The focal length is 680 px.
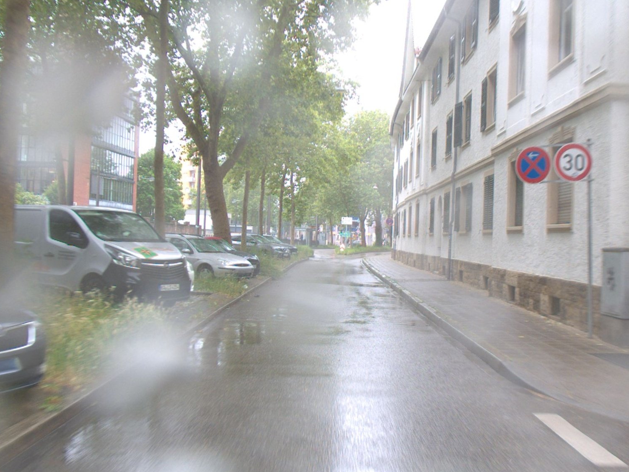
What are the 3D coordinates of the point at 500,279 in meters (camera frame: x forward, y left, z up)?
(16.96, -4.73, -1.06)

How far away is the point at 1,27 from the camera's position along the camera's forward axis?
9.32 m

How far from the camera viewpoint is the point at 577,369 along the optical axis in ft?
23.9

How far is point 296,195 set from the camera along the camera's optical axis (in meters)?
65.4

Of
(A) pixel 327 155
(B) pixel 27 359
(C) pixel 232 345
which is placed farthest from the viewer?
(A) pixel 327 155

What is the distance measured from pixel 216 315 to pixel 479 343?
5090 mm

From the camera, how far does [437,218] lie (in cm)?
3007

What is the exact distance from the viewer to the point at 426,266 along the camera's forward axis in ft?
106

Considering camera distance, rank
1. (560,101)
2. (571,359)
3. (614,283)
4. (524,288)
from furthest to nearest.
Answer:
1. (524,288)
2. (560,101)
3. (614,283)
4. (571,359)

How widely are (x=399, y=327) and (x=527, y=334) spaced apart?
2193 millimetres

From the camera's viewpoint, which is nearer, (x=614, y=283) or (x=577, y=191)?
(x=614, y=283)

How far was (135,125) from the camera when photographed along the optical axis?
92.2 feet

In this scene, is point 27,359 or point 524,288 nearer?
point 27,359

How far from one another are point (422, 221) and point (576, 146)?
23.5 meters

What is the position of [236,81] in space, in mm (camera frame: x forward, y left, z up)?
(28798, 3283, 6203)

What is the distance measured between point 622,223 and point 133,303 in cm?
742

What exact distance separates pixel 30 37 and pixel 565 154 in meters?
8.17

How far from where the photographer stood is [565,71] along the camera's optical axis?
12.6m

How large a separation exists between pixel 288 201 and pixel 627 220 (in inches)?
2153

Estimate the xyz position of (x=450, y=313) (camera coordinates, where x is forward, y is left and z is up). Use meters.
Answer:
(12.96, -2.63, -1.42)

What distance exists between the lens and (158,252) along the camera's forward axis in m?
12.6

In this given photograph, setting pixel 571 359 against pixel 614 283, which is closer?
pixel 571 359

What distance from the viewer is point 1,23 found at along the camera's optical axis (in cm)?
931
